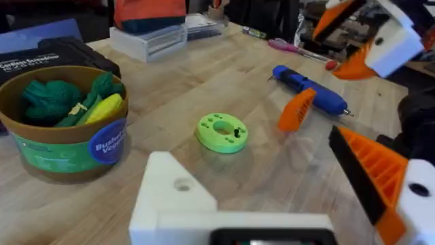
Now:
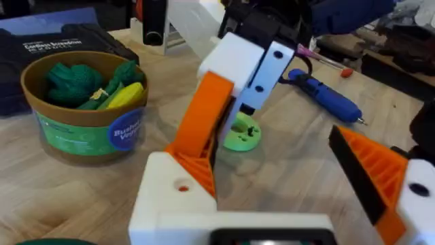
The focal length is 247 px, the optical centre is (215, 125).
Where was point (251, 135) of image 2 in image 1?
[238, 136]
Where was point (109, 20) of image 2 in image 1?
[91, 30]
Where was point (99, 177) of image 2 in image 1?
[85, 194]
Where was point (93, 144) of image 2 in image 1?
[74, 160]
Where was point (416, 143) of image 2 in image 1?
[401, 131]
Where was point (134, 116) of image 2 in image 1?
[115, 128]
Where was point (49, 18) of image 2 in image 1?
[29, 33]
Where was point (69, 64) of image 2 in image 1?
[44, 81]
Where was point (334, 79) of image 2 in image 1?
[318, 72]
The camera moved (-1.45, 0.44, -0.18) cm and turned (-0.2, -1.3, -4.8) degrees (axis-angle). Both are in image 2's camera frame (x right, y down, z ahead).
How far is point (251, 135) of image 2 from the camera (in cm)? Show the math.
Match in image 1: (238, 136)
Lens distortion: small
With the camera's turn undone = (238, 136) rotated by (0.2, 1.3, 4.8) degrees = (243, 137)
Parallax in x = 243 - 251 = -8 px, too small to triangulate
Estimated depth ≈ 41.9 cm
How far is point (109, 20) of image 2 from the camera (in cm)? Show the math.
Match in image 1: (91, 30)
Lens distortion: small
With the camera's turn undone = (91, 30) rotated by (0.2, 1.3, 4.8) degrees = (106, 20)
Parallax in x = 106 - 109 = -3 px, too small to triangulate
Estimated depth ≈ 275.5 cm
